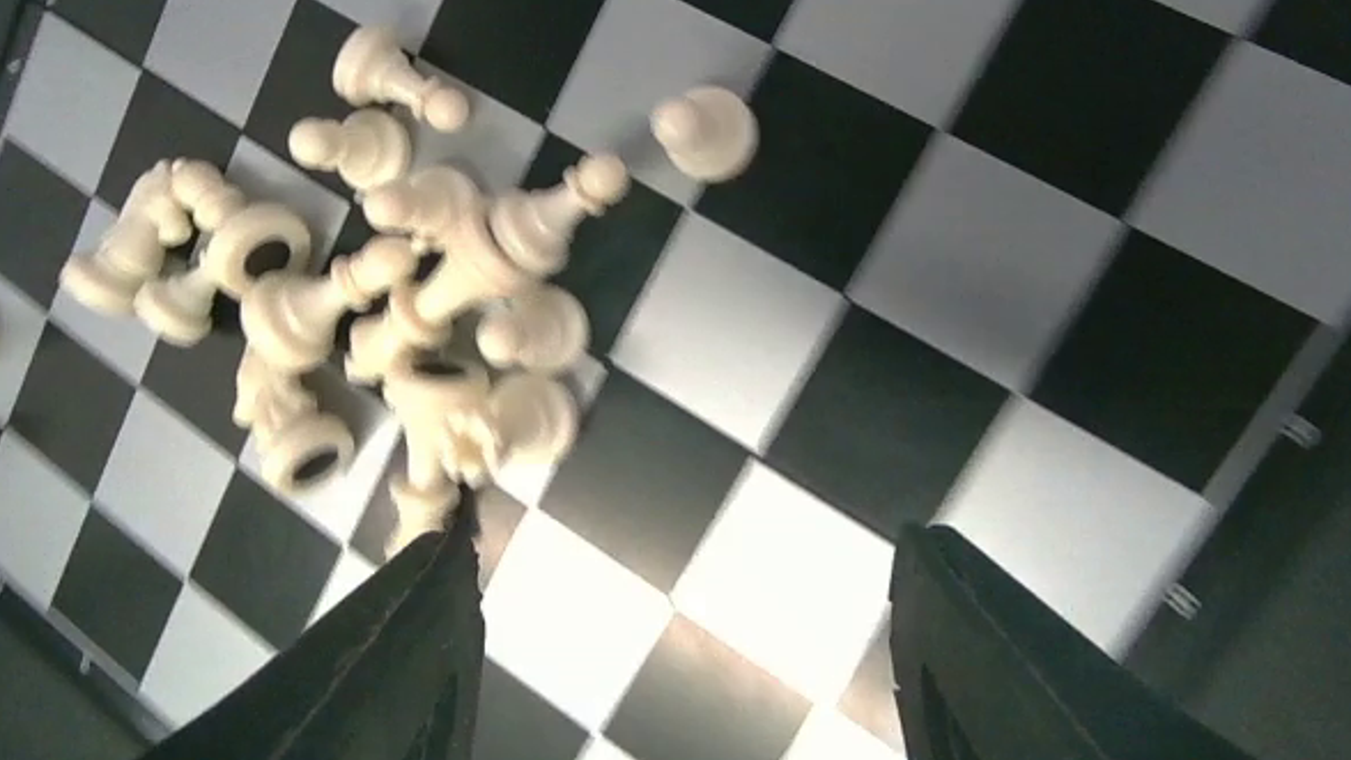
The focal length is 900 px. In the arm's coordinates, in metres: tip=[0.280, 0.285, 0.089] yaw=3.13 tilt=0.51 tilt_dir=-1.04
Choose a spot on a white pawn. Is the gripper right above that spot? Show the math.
White pawn: pixel (706, 129)
Spot straight below the gripper: (784, 450)
Error right in the image ≈ -0.013 m
Error up in the image ≈ 0.055 m
Image right, in the arm's axes = (cos(yaw), sin(yaw)) = (cos(3.13), sin(3.13)) = (-1.000, 0.012)
Image up, in the arm's axes = (-sin(yaw), cos(yaw)) = (-0.012, -1.000)
Move = error right * image right + error up * image up = -0.013 * (-1.000, 0.012) + 0.055 * (-0.012, -1.000) = (0.012, -0.055) m
Goal = tip + move = (0.280, 0.285) + (0.012, -0.055) = (0.292, 0.230) m
Distance to move = sqrt(0.012^2 + (-0.055)^2) = 0.056 m
Lined up (within 0.02 m)? 0.056 >= 0.02, so no
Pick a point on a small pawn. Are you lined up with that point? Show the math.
Small pawn: pixel (538, 331)
Spot straight below the gripper: (784, 450)
Error right in the image ≈ -0.042 m
Error up in the image ≈ 0.021 m
Image right, in the arm's axes = (cos(yaw), sin(yaw)) = (cos(3.13), sin(3.13)) = (-1.000, 0.012)
Image up, in the arm's axes = (-sin(yaw), cos(yaw)) = (-0.012, -1.000)
Move = error right * image right + error up * image up = -0.042 * (-1.000, 0.012) + 0.021 * (-0.012, -1.000) = (0.042, -0.022) m
Goal = tip + move = (0.280, 0.285) + (0.042, -0.022) = (0.322, 0.263) m
Distance to move = sqrt(0.042^2 + (-0.022)^2) = 0.047 m
Lined up (within 0.02 m)? 0.047 >= 0.02, so no
